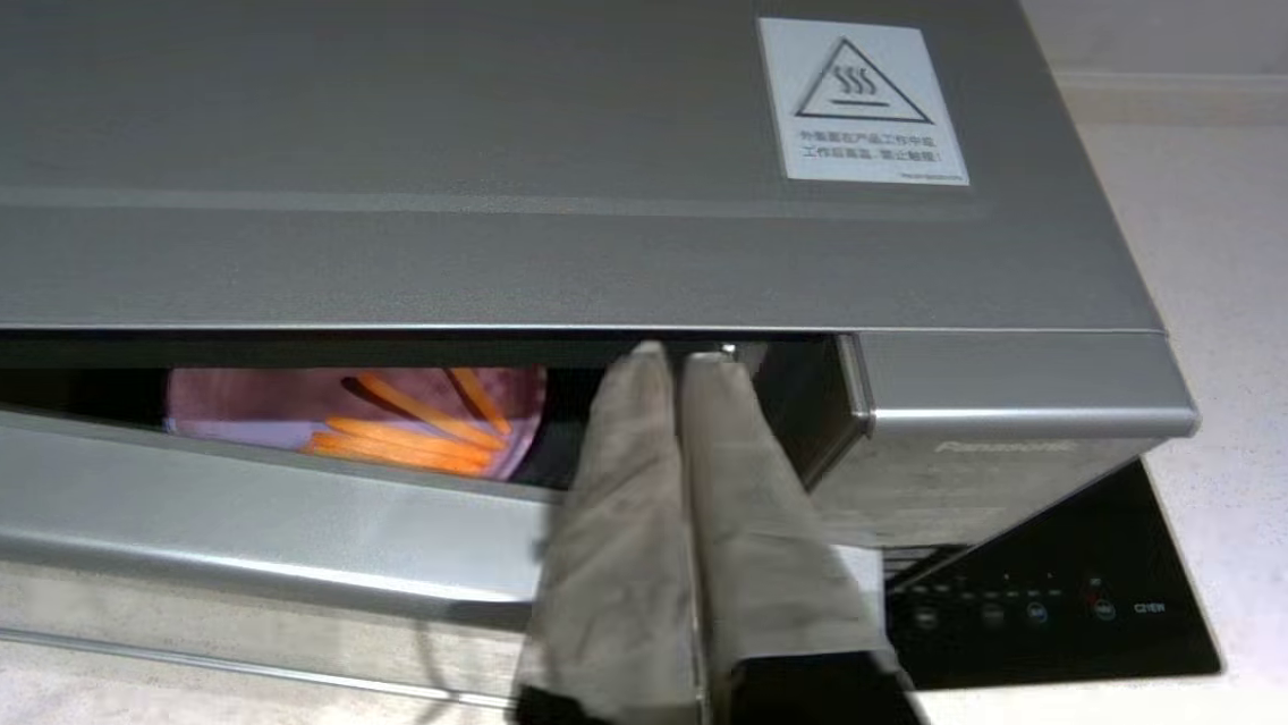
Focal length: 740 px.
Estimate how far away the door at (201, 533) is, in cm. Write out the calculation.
Real size: about 3.3 cm
Opposite edges: (194, 584), (213, 455)
Apparent size = sqrt((213 - 194)^2 + (584 - 455)^2) = 130 px
Distance = focal length * real size / apparent size = 740 * 3.3 / 130 = 18.8 cm
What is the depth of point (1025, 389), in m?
0.208
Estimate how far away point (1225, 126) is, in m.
0.705
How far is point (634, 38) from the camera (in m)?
0.268
